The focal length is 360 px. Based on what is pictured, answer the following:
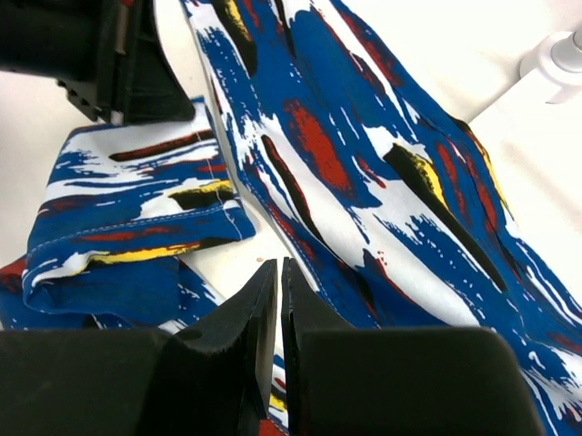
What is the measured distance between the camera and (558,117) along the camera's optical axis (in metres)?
0.322

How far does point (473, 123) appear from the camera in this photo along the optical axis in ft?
0.999

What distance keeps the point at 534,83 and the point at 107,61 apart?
13.41 inches

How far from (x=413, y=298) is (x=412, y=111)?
0.583ft

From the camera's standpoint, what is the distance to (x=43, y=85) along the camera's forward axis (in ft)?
1.239

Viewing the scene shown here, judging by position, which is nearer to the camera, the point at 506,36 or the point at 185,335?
the point at 185,335

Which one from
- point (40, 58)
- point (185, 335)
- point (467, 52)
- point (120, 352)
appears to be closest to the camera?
point (120, 352)

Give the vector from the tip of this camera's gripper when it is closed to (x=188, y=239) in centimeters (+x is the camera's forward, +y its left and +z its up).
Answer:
(13.4, 7.7, 0.4)

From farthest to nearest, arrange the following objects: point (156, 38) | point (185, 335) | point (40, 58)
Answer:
point (156, 38)
point (40, 58)
point (185, 335)

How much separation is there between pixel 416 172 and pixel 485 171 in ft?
0.182

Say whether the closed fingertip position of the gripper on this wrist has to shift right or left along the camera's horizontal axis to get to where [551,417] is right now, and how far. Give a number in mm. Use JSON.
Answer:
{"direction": "right", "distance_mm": 26}

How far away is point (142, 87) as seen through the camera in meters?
0.269

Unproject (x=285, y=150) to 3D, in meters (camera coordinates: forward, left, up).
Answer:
(0.312, 0.007, 0.061)

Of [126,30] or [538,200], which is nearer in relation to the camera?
[126,30]

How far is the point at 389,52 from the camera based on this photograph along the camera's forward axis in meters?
0.356

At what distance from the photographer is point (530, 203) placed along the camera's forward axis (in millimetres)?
299

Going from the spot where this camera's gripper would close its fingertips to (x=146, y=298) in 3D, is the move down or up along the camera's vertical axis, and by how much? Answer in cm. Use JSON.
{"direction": "down", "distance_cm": 3.7}

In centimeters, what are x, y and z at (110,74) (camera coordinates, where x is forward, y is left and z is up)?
(23.5, 12.0, 9.7)

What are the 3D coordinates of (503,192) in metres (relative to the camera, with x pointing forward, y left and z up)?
(0.304, -0.179, 0.024)

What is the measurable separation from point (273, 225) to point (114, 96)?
153 mm

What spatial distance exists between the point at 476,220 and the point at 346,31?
0.233 m

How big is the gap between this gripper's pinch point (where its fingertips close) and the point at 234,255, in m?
0.158

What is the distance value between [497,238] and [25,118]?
18.14 inches

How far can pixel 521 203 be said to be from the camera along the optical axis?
0.982 feet

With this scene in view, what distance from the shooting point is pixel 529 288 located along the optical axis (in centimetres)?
26.6

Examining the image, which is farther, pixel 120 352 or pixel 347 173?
pixel 347 173

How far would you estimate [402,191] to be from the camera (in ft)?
0.943
